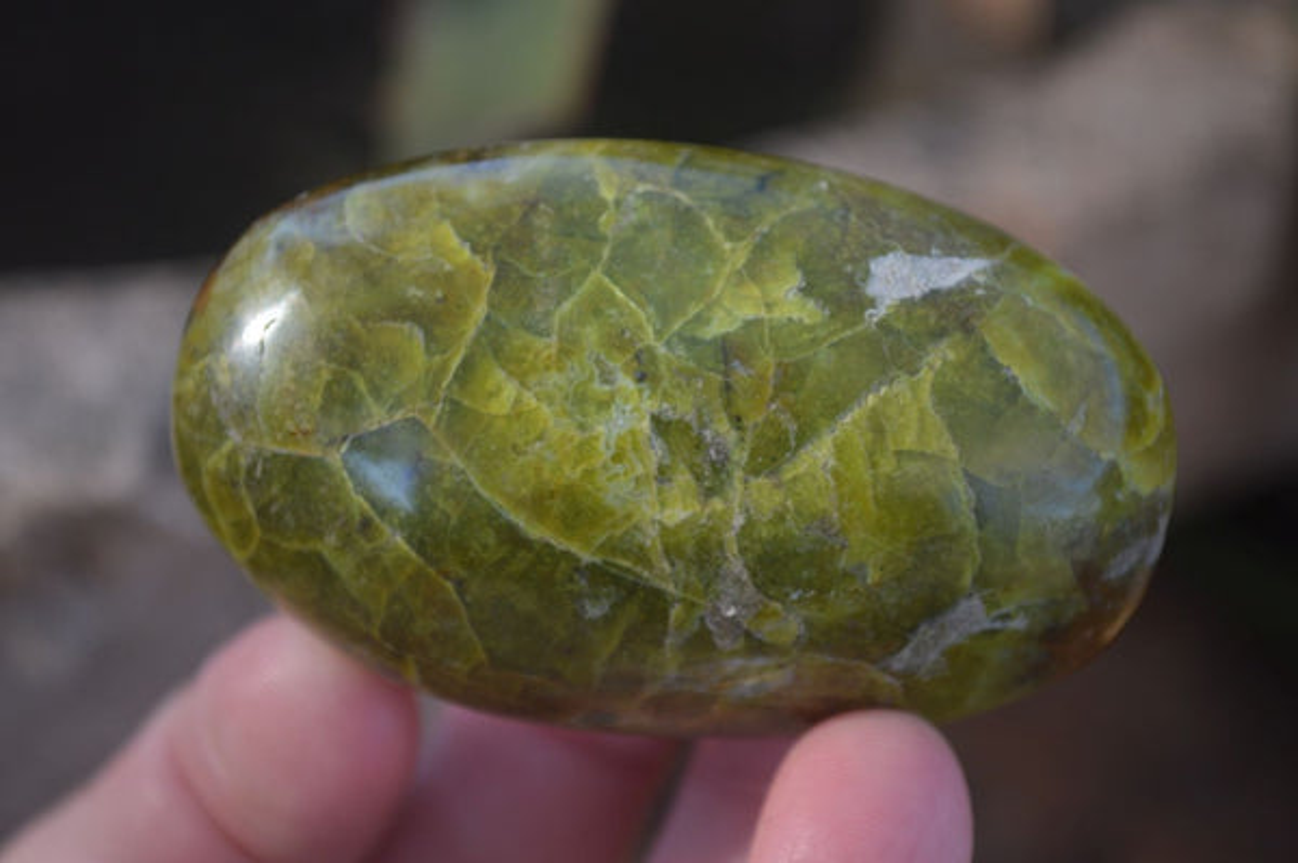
Actual length of the green opal palm stone near column 676, row 435, please. Measure in cm. Approx. 7.1 centimeters.
How wide does the green opal palm stone near column 676, row 435 measure? Measure in cm. Approx. 4.2 centimeters.
